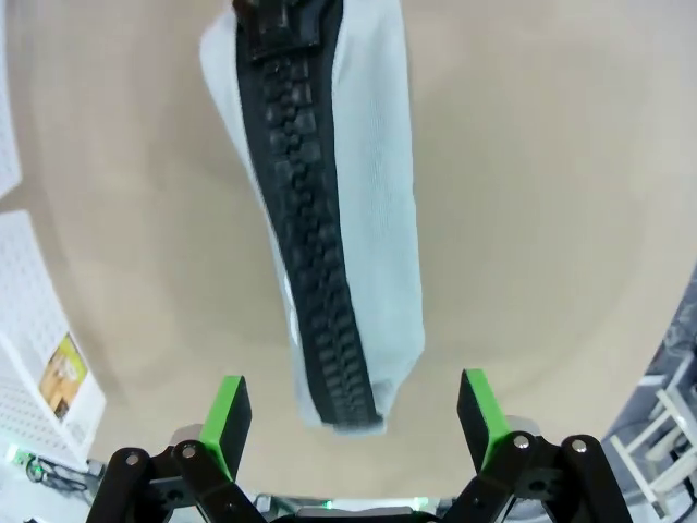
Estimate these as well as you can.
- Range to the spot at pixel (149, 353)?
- Approximately 27.1 centimetres.
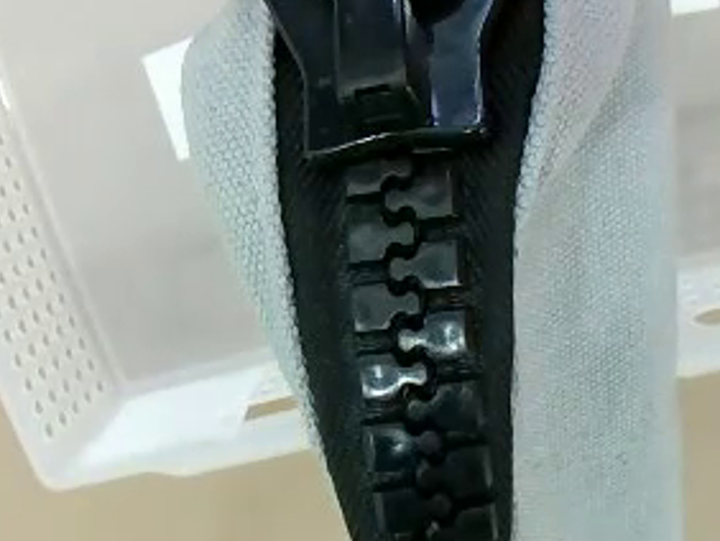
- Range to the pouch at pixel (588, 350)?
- Approximately 13.7 centimetres.
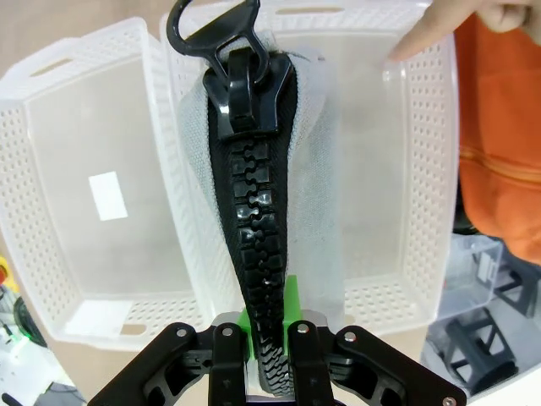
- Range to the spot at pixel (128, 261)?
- Approximately 31.5 centimetres.
